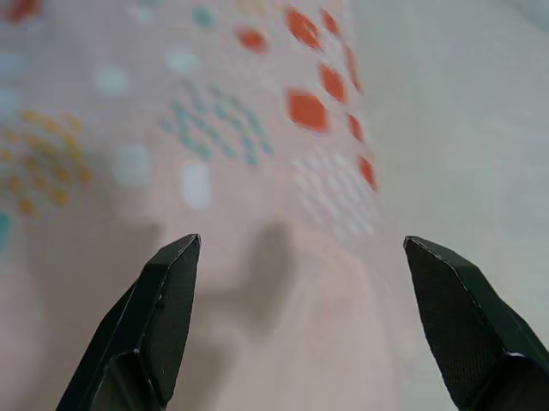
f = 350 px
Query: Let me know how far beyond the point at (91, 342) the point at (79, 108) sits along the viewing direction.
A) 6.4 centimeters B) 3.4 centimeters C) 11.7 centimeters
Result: C
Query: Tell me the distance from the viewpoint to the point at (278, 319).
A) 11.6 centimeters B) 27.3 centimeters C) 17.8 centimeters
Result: C
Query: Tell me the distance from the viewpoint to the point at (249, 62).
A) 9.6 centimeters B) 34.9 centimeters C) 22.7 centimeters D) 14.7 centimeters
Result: C
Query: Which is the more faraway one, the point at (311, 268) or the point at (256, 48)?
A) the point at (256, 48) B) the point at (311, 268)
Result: A
